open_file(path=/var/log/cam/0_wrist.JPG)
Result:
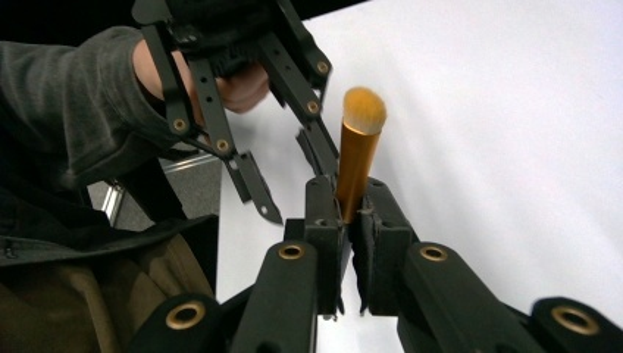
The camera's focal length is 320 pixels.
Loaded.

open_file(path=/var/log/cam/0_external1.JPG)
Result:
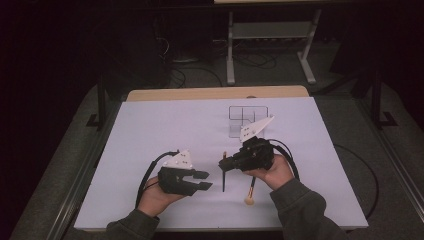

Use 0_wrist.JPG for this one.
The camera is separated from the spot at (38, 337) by 9.6 inches.
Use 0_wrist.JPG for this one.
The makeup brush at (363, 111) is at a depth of 2.6 inches.
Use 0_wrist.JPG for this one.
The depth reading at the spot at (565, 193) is 8.8 inches.
